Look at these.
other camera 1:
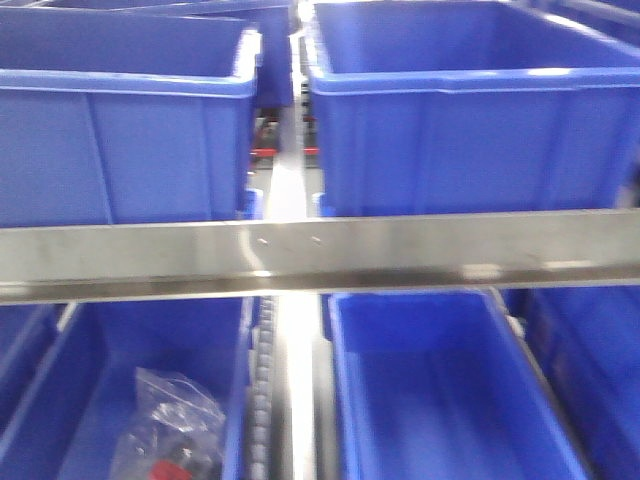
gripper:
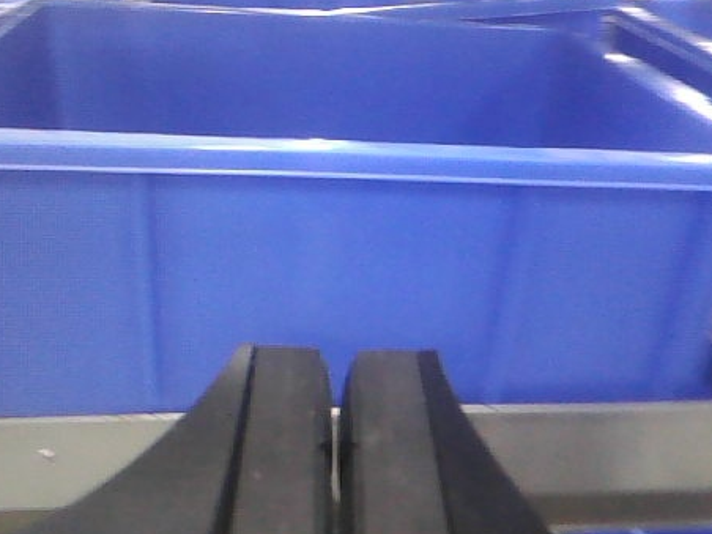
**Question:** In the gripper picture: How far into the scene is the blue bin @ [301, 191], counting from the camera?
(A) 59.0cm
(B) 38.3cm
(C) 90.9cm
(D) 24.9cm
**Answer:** (B) 38.3cm

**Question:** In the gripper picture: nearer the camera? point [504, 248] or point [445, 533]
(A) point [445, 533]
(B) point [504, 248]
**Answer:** (A) point [445, 533]

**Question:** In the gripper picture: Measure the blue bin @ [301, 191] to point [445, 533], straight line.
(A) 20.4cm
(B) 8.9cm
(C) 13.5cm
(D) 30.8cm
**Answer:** (D) 30.8cm

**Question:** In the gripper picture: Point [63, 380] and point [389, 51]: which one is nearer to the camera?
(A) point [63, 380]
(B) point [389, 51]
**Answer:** (A) point [63, 380]

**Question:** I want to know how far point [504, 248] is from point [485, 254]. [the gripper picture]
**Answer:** 1.0cm

